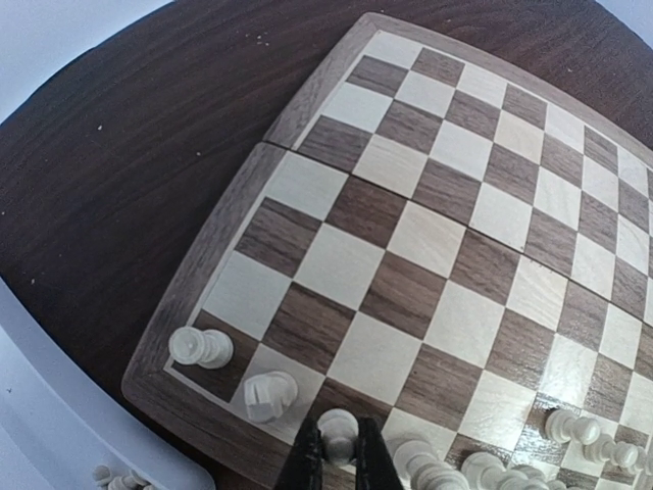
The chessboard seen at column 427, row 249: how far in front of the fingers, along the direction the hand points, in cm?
7.6 cm.
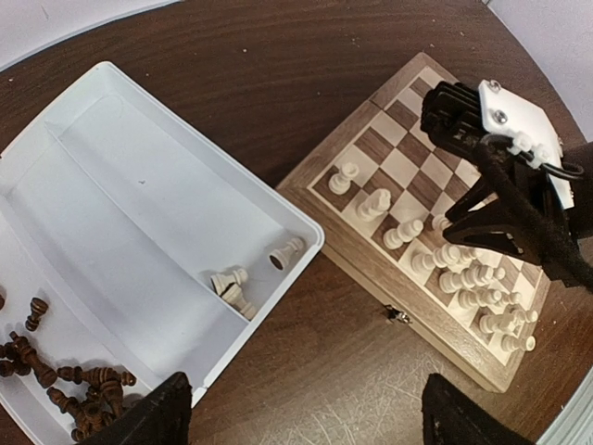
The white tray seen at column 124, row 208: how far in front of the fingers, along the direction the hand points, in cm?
15.4 cm.
